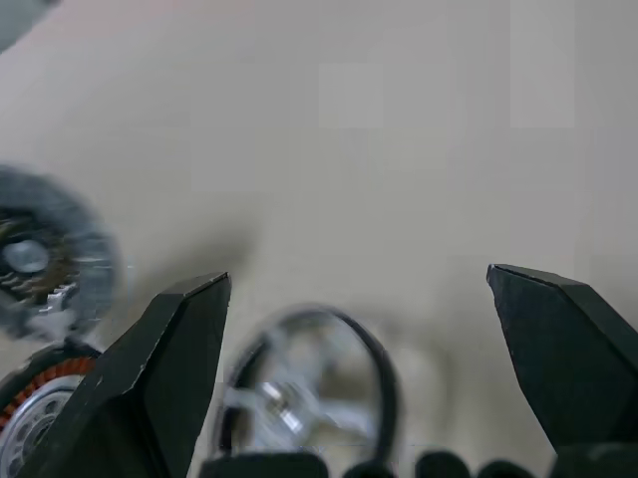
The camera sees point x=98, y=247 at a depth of 174 mm.
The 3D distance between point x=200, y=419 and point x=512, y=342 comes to 71 mm.
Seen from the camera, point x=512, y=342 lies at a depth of 91 mm.
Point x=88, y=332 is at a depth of 190 mm.
